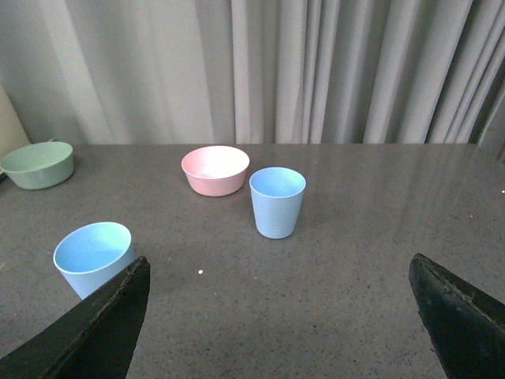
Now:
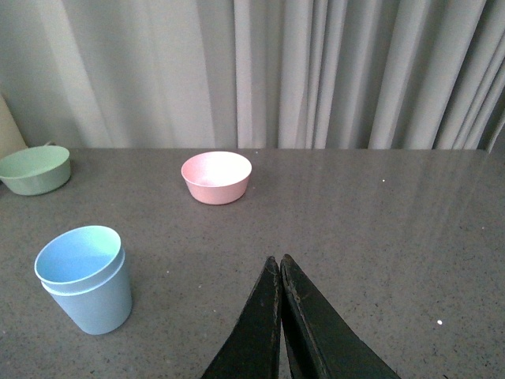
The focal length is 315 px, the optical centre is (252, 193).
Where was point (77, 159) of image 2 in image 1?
[80, 155]
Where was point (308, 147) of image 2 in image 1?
[304, 141]
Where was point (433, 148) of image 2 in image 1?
[426, 142]
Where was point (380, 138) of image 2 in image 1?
[374, 133]
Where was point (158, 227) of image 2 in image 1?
[159, 218]
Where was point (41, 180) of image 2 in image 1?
[45, 174]
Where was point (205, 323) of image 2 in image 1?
[206, 304]
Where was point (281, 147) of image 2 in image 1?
[278, 142]
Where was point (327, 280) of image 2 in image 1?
[322, 265]
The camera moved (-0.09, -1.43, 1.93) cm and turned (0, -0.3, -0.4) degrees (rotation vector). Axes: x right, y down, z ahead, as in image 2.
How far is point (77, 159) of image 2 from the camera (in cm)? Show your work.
Match in image 1: (80, 155)
Lens distortion: small
Without the rotation = (80, 155) rotated by (0, 0.3, 0.4) degrees = (82, 154)
Parallax in x = 82 - 77 = 5 px, too small to triangulate
Depth ~ 67.4 cm
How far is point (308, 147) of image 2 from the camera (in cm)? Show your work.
Match in image 1: (304, 141)
Lens distortion: small
Without the rotation = (304, 141) rotated by (0, 0.3, 0.4) degrees = (306, 141)
Parallax in y = 141 - 147 = -6 px, too small to triangulate
Depth ~ 72.4 cm
